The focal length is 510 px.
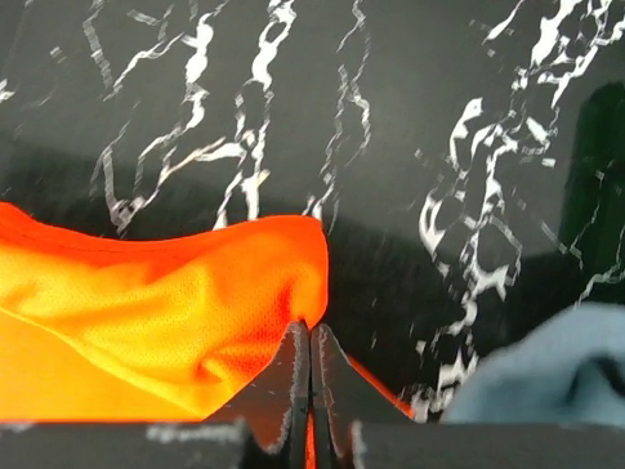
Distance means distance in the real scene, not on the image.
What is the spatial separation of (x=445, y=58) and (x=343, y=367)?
0.198m

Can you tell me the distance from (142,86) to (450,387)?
0.690ft

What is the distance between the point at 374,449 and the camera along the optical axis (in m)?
0.032

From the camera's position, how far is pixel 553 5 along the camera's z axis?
0.843 feet

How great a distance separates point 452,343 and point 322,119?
12.5 centimetres

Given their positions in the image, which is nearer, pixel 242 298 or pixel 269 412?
pixel 269 412

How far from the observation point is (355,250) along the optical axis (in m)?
0.243

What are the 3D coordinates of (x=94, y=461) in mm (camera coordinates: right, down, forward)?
(-14, 15, 31)

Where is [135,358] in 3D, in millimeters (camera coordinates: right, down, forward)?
(-66, 46, 185)

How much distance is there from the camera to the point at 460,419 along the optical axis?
13.5cm

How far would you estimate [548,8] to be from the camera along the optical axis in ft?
0.843

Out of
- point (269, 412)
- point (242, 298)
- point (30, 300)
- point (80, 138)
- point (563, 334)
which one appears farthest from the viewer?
point (80, 138)

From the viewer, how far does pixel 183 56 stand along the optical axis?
0.850 ft

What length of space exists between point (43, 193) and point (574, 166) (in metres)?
0.261

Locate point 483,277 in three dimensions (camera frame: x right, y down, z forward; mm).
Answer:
(82, 21, 239)

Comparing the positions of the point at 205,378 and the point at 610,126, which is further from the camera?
the point at 610,126

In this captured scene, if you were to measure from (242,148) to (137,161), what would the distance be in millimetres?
53

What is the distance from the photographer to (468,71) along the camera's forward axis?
25.4 cm

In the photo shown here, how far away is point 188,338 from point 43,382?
0.104 meters

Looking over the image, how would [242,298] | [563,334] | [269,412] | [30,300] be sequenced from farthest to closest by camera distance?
1. [30,300]
2. [242,298]
3. [563,334]
4. [269,412]

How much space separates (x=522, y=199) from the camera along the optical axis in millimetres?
244

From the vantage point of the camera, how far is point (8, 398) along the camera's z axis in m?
0.230

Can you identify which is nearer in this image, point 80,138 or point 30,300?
point 30,300
